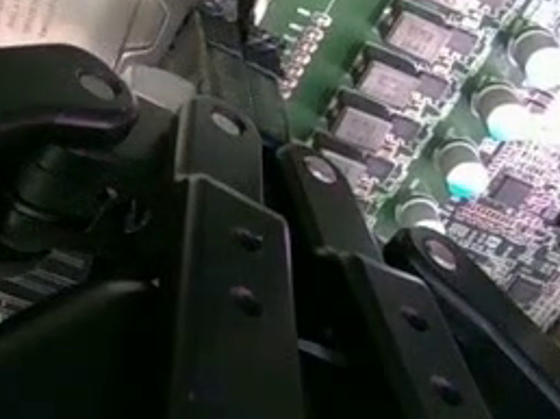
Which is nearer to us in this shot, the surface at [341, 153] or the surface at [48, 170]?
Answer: surface at [48, 170]
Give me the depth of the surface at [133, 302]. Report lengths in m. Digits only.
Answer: 0.085
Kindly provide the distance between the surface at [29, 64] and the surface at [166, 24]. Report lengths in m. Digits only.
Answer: 0.051
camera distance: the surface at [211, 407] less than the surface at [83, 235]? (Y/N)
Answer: Y.
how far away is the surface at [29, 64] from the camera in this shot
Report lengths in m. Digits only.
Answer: 0.104
